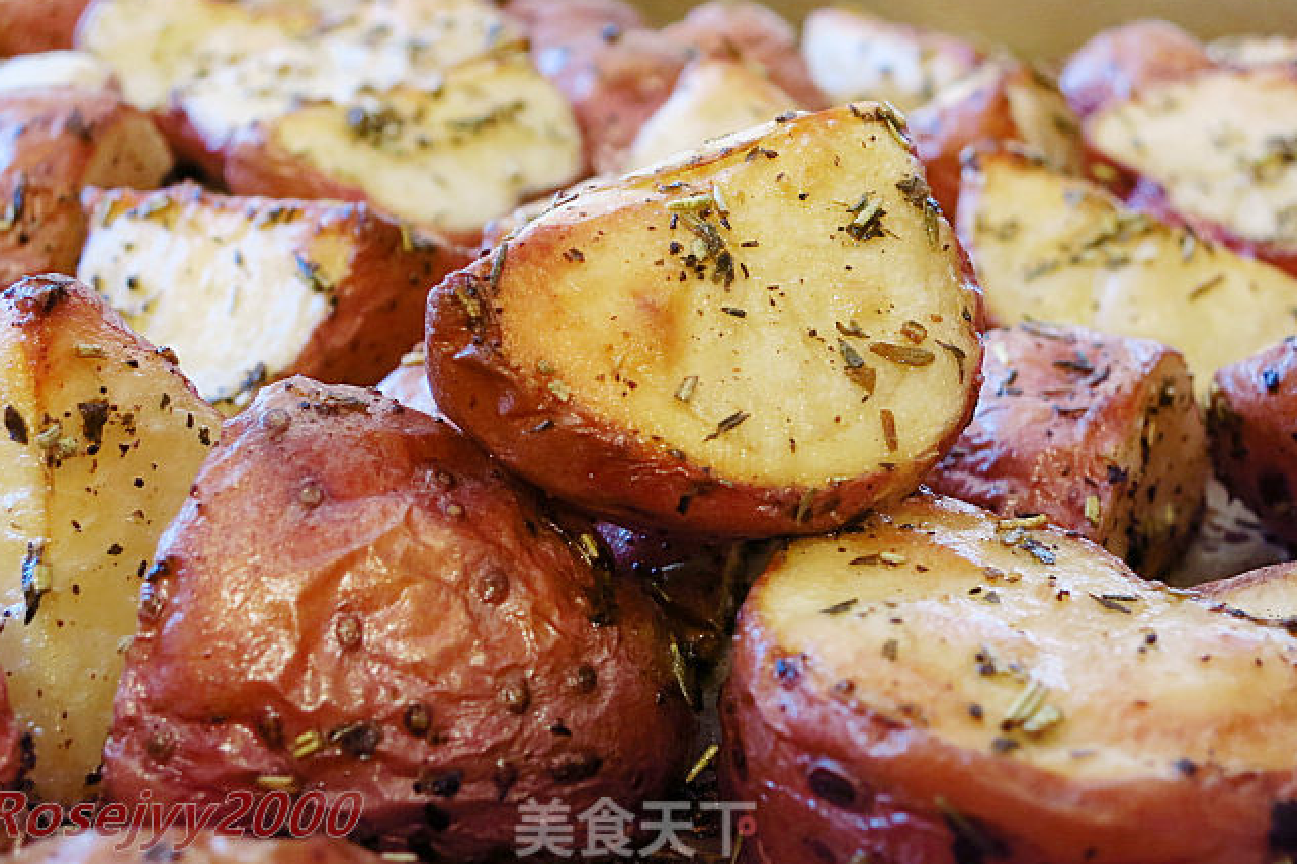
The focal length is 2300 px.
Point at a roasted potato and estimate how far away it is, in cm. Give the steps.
Pixel: (389, 638)
Edge pixels: (154, 565), (693, 731)
Size in pixels = √((693 - 154)² + (731 - 565)²) = 564 px
Real size ≈ 4.3 cm
Distance from the camera = focal length × real size / size in pixels = 2300 × 4.3 / 564 = 17.5 cm
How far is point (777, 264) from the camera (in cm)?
18.8
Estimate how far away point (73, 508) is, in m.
0.184
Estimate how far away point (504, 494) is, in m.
0.184
